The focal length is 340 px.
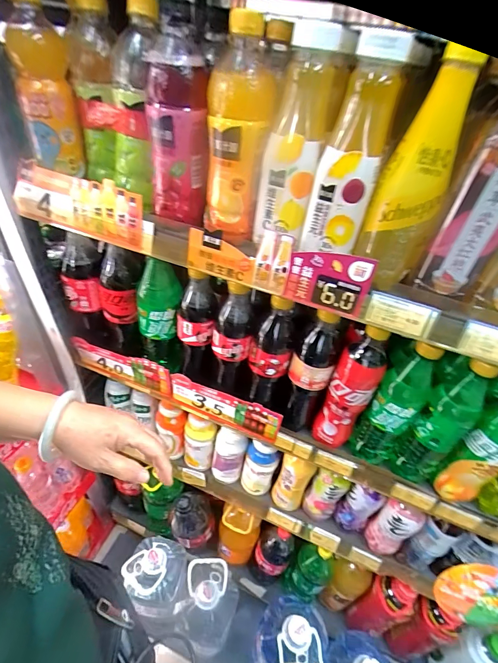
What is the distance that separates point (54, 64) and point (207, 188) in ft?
0.795

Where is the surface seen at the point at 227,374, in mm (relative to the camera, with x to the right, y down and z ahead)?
(-34, 68, 548)

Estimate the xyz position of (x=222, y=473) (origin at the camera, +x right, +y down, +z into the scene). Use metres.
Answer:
(-0.057, 0.308, 0.747)

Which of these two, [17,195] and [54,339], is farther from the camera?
[54,339]

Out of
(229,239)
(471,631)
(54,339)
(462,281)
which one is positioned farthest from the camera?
(471,631)

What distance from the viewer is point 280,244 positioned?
0.375 meters

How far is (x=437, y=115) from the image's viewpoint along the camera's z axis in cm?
27.5

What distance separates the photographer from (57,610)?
0.224m

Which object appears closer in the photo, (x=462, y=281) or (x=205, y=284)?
(x=462, y=281)

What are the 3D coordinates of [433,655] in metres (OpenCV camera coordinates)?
(0.427, 0.753, 0.798)

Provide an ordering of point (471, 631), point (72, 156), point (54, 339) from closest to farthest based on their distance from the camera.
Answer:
point (72, 156) → point (54, 339) → point (471, 631)

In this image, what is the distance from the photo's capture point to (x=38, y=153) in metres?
0.457

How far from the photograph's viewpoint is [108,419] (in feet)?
1.161

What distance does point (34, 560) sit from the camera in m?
0.230

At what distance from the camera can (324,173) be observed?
12.81 inches

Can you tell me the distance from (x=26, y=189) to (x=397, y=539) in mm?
834

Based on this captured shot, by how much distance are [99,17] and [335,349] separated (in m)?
0.494

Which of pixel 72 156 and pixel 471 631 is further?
pixel 471 631

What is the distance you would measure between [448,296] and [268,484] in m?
0.555

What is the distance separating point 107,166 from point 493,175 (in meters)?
0.429

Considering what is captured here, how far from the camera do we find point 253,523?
0.792 m

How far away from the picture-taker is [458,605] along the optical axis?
0.483 metres

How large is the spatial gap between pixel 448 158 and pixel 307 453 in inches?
17.68
